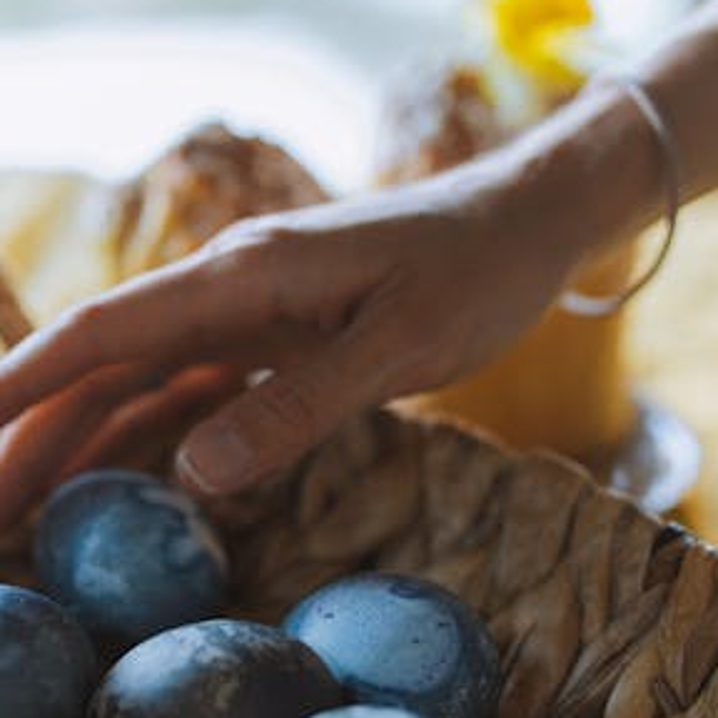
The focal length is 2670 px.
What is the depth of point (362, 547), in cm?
63.6
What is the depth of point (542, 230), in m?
0.660
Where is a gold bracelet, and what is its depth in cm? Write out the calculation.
Location: (669, 205)
Opposite edges: (604, 317), (656, 105)
Apparent span = sqrt((656 - 604)^2 + (317 - 105)^2) = 218 px
Real span: about 5.9 cm
Distance from the camera = focal length * real span / apparent span = 2670 * 5.9 / 218 = 72.3 cm
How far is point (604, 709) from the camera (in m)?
0.576
